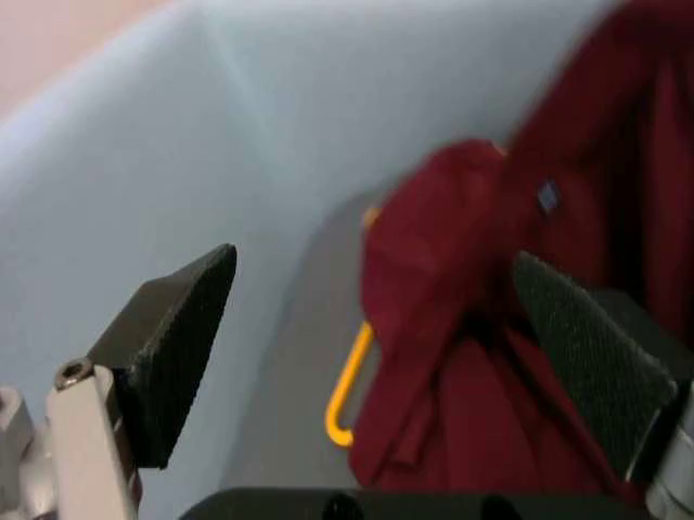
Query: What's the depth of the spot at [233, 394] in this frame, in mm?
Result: 491 mm
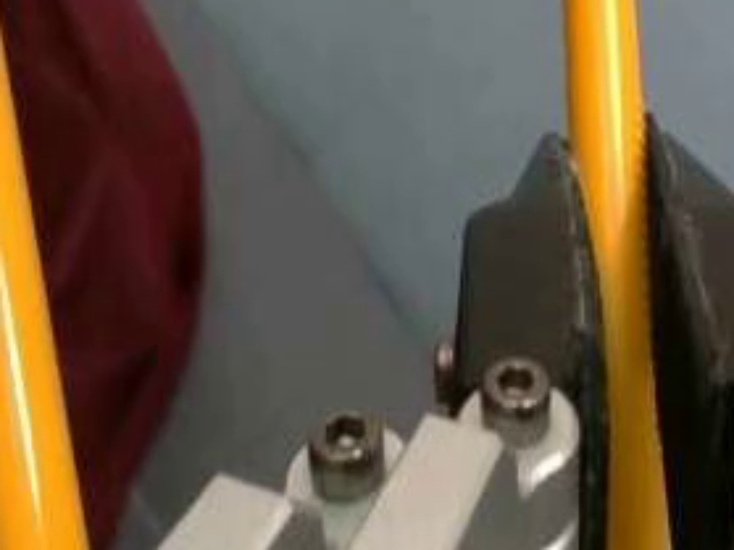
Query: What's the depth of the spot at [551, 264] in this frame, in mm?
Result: 105 mm
